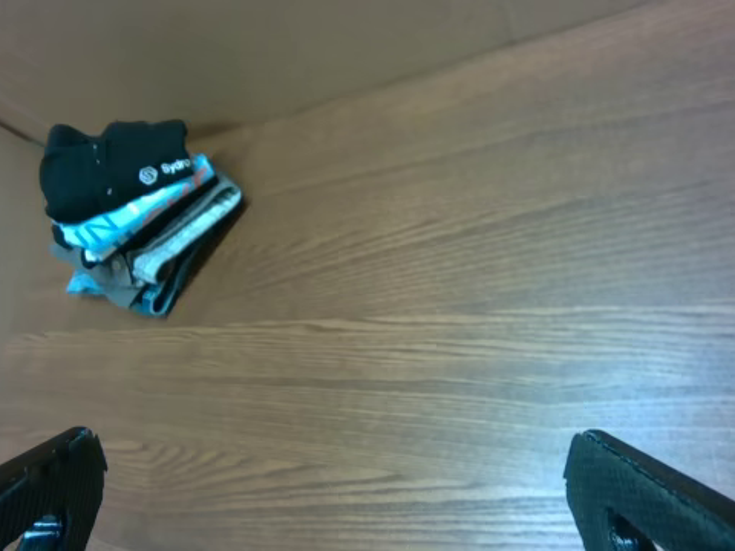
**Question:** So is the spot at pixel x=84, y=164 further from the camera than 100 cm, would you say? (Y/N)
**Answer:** N

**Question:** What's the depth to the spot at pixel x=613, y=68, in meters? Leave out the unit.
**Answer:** 0.58

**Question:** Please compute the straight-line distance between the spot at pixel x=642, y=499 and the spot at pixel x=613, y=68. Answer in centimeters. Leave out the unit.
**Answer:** 62

